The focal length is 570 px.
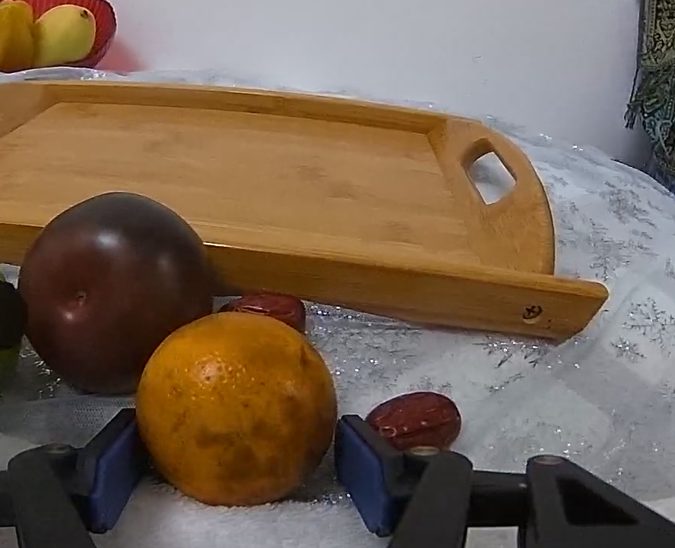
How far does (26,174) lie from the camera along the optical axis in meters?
0.283

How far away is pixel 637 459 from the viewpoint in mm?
178

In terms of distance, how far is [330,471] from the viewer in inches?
5.93

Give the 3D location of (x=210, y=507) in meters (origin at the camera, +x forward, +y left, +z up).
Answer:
(0.135, 0.031, -0.060)

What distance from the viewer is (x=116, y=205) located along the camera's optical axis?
164 mm

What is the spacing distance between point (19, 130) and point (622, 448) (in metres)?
0.402

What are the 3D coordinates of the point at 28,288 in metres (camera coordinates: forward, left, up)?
(0.154, 0.093, -0.004)

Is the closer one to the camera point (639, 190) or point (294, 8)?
point (639, 190)

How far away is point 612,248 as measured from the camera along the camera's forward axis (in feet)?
1.045

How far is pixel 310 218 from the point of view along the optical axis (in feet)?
0.890

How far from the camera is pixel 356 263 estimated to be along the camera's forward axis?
0.670 feet

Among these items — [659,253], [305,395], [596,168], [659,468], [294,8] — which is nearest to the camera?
[305,395]

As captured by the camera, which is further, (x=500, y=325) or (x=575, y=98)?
(x=575, y=98)

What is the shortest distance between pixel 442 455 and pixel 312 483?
0.060 metres

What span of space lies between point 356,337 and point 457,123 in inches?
9.60

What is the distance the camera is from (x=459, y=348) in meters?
0.215

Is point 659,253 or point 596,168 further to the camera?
point 596,168

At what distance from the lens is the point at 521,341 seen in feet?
0.730

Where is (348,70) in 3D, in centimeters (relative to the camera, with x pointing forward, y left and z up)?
(73.4, -2.1, 27.4)

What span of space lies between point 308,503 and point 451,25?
2.296 ft

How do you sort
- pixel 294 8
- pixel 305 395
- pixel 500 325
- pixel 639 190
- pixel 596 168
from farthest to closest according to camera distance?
pixel 294 8 → pixel 596 168 → pixel 639 190 → pixel 500 325 → pixel 305 395

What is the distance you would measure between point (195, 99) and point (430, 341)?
11.68 inches

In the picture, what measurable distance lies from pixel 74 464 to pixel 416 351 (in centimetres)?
14.1
